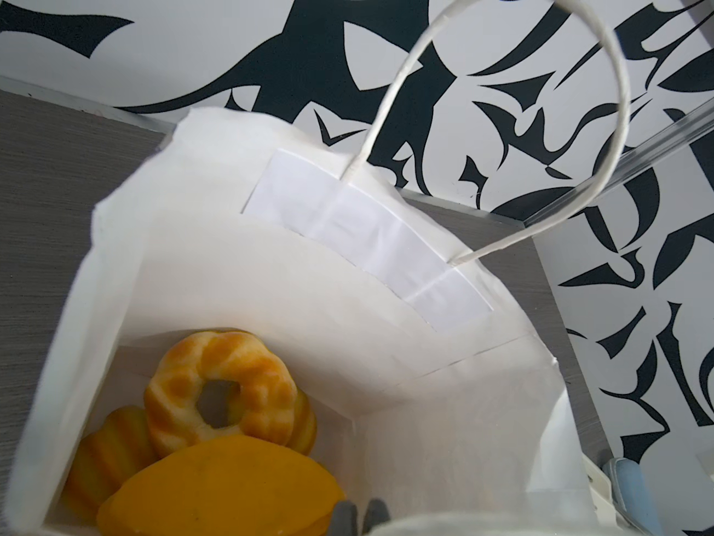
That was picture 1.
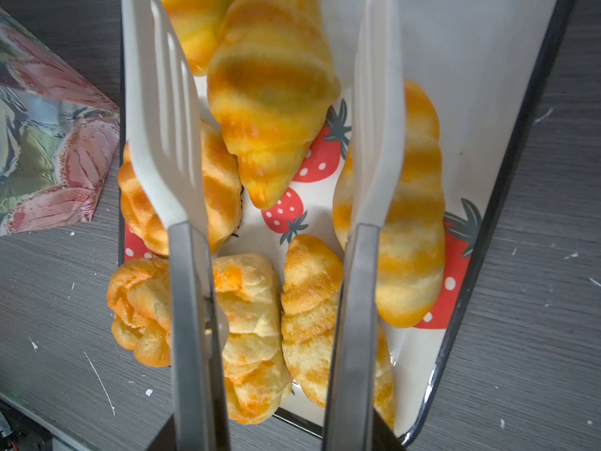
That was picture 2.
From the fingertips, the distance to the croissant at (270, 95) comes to 13.1 cm.
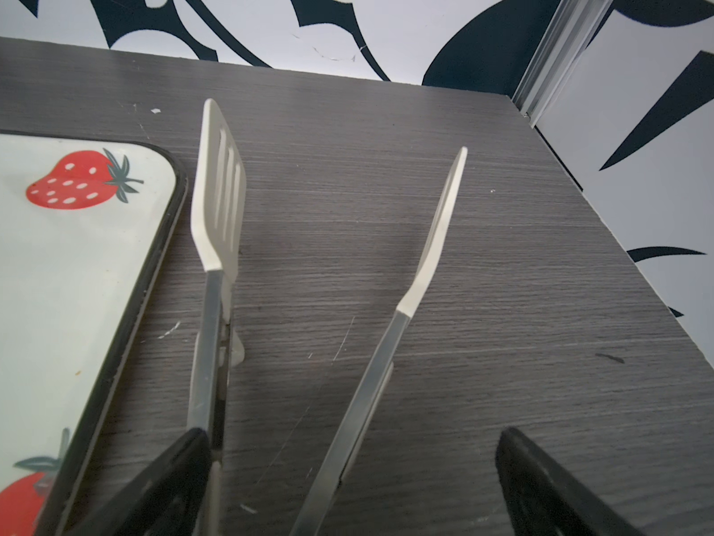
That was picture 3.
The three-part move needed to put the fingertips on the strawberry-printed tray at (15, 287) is 17.5 cm to the left, 1.1 cm up and 7.6 cm forward.
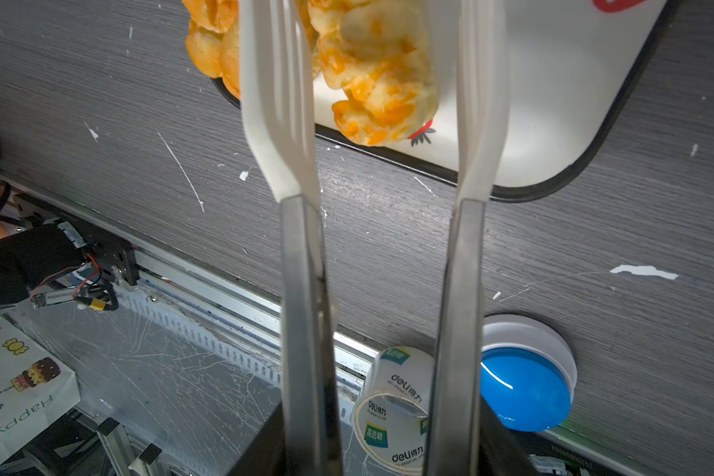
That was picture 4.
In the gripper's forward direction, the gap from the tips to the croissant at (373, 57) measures 9.8 cm.
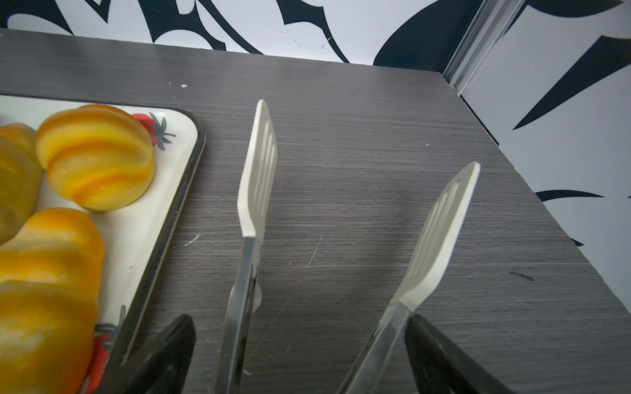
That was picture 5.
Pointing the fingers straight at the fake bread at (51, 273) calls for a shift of 12.7 cm to the left and 0.5 cm up.
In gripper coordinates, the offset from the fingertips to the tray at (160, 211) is 10.7 cm to the left, 0.3 cm up and 8.8 cm forward.
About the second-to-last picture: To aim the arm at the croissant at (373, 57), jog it 0.3 cm to the left and 9.1 cm up.
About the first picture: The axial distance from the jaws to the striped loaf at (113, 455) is 11.4 cm.
